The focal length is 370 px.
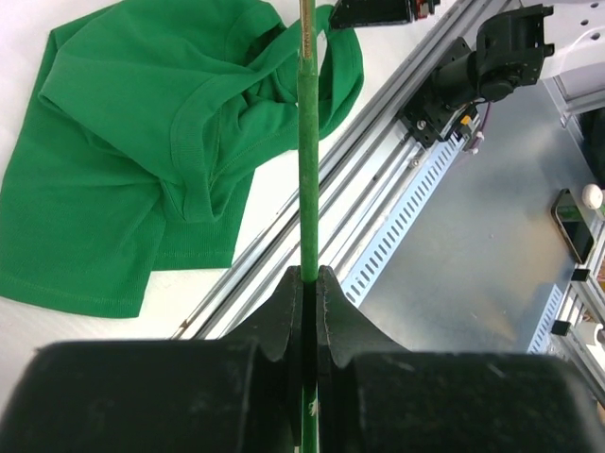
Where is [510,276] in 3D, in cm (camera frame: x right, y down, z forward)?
(34.1, 8.4, 61.3)

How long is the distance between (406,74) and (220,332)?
1.373 feet

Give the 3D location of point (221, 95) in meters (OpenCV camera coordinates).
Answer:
(-0.076, -0.116, 0.325)

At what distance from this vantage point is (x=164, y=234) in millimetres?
331

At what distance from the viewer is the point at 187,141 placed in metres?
0.294

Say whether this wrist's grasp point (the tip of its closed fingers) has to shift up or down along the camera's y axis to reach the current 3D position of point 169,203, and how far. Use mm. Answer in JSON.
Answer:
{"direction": "up", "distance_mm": 40}

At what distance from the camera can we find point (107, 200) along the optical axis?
0.984ft

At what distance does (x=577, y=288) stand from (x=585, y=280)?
0.075 feet

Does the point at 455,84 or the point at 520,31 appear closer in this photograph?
the point at 520,31

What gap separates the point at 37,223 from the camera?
28.0 cm

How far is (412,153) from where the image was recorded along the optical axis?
1.676 ft

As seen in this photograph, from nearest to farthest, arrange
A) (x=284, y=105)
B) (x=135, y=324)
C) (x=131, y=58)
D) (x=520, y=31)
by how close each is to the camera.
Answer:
(x=131, y=58) → (x=135, y=324) → (x=284, y=105) → (x=520, y=31)

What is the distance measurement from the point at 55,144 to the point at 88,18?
0.114 m

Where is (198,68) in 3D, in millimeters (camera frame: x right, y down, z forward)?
(-96, -140, 324)

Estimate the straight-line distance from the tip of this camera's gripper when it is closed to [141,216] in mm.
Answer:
213

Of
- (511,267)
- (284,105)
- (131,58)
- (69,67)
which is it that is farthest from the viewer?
(511,267)

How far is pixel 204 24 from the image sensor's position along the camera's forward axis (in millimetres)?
341

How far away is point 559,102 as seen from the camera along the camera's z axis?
0.728m

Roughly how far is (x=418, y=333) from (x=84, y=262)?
0.404m

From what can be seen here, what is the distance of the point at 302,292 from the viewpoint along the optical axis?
0.113 metres

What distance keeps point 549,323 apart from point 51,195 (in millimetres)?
777

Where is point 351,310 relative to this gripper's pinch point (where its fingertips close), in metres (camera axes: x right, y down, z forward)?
(0.011, 0.003, -0.052)

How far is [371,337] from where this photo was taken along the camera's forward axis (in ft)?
0.262

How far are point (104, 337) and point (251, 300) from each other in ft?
0.446

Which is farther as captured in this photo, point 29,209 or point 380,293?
point 380,293

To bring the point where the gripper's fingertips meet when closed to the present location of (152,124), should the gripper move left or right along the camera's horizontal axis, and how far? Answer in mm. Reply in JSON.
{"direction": "left", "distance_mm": 119}
